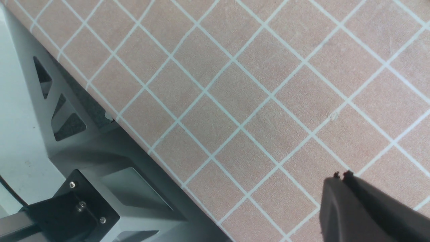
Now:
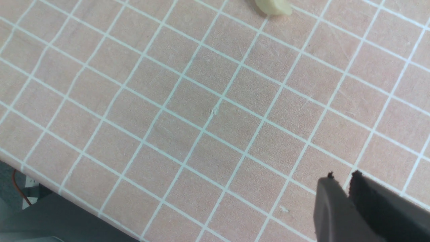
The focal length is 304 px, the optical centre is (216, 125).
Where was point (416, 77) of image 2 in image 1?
out of view
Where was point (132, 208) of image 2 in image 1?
[215, 192]
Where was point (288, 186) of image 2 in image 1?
hidden
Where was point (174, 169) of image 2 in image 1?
[267, 167]
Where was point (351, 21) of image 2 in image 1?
out of view
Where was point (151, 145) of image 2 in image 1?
[249, 134]
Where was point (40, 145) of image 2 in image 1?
[137, 101]
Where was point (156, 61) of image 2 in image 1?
[278, 37]
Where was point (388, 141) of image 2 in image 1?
out of view
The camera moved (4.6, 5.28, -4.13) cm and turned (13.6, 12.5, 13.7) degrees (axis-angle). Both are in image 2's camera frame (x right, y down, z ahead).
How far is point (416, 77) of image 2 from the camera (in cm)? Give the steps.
Same point in image 1: out of view, so can't triangulate
Estimated depth ≈ 30.1 cm
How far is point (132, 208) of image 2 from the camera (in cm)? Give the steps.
Same point in image 1: (215, 192)
Lens distortion: small
Without the rotation = (215, 192) rotated by (-13.6, -12.5, -13.7) degrees = (172, 282)
Disparity in y = 282 - 208 = 74 px
Pixels from centre = 282 - 125 = 157 px
Depth = (focal length * move down - pixels from centre * move ahead) / disparity = (304 * 5.28 - 157 * (-4.13)) / 74 = (1605.12 - (-648.41)) / 74 = 2253.53 / 74 = 30.5 cm
